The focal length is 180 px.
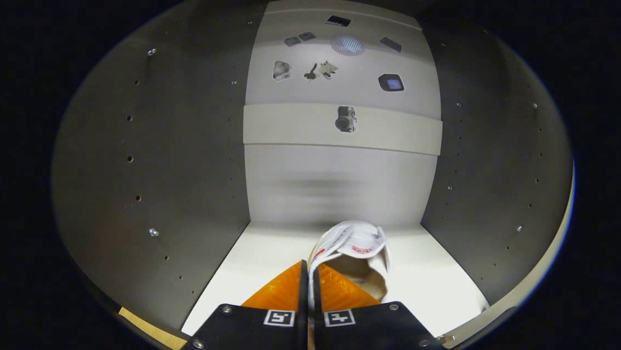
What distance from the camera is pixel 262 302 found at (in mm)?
74

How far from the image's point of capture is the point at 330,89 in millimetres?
253

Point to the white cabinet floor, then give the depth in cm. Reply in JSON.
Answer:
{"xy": [434, 280], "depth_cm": 15.0}

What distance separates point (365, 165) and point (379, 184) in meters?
0.044

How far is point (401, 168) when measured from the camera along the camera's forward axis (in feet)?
0.895

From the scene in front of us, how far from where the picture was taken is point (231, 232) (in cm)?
23.1

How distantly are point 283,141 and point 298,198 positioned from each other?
0.108 meters

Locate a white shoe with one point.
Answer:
[354, 243]

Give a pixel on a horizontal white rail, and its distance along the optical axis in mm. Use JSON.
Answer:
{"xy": [296, 122], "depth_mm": 264}

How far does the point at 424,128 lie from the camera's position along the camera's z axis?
0.251 metres

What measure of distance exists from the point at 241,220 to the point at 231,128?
0.534ft

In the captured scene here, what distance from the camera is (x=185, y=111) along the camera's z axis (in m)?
0.129

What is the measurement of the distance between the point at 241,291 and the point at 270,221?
16.8cm

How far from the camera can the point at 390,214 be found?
29.7 cm

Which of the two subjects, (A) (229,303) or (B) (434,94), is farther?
(B) (434,94)

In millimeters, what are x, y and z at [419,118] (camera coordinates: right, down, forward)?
(181, -111, 249)

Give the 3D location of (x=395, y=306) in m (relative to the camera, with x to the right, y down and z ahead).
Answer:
(0.042, 0.072, 0.057)

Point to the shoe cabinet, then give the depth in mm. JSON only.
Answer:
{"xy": [186, 164], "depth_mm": 141}

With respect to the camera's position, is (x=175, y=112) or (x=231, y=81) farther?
(x=231, y=81)

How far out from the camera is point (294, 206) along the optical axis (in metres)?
0.298

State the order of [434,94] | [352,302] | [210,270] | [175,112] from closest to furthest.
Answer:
1. [352,302]
2. [175,112]
3. [210,270]
4. [434,94]
